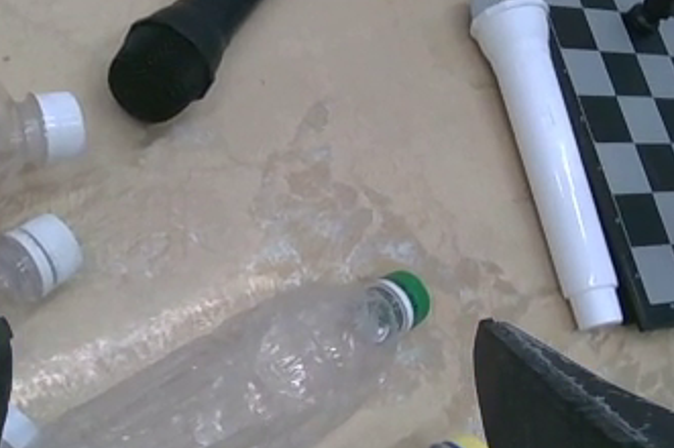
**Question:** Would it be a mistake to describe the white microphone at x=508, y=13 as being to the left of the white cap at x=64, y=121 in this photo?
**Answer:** Yes.

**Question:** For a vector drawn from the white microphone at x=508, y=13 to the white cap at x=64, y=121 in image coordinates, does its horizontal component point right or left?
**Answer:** Left.

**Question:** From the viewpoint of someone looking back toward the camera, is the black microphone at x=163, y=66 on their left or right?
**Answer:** Right.

